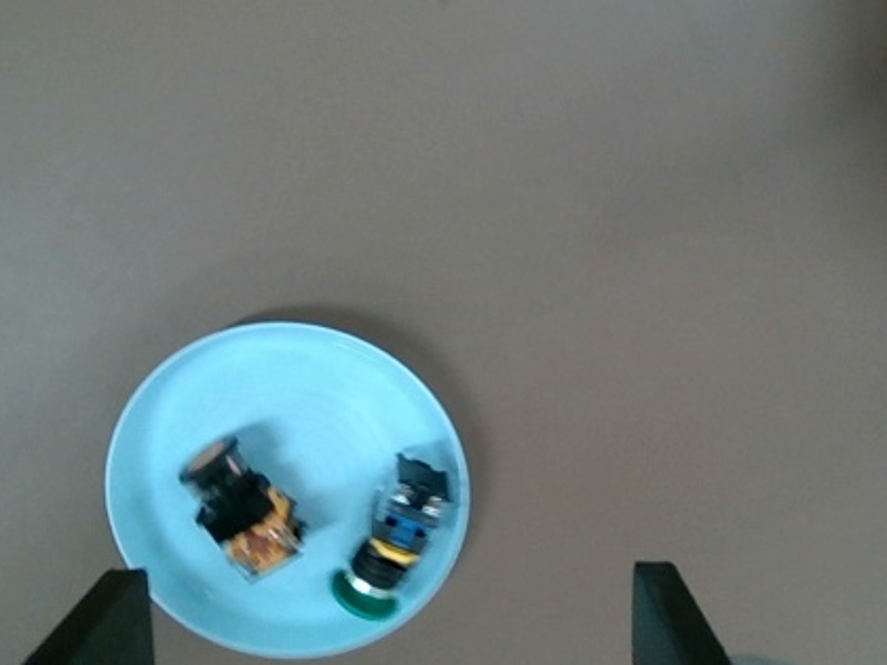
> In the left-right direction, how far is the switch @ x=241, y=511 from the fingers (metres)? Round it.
Maybe 0.09 metres to the left.
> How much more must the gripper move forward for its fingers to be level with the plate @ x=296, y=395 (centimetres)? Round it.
About 26 centimetres along the axis.
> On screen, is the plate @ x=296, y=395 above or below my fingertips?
The plate @ x=296, y=395 appears above the fingertips in the photo.
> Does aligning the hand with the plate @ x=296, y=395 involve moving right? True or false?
false
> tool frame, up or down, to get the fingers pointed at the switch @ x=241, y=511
Shift down.
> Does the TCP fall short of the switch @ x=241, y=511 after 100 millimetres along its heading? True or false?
true
